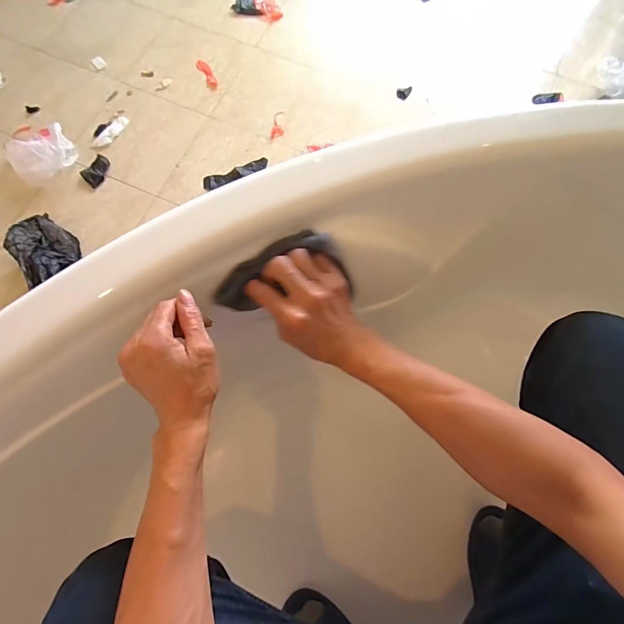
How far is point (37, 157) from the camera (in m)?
0.994
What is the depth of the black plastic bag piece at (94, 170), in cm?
103.2
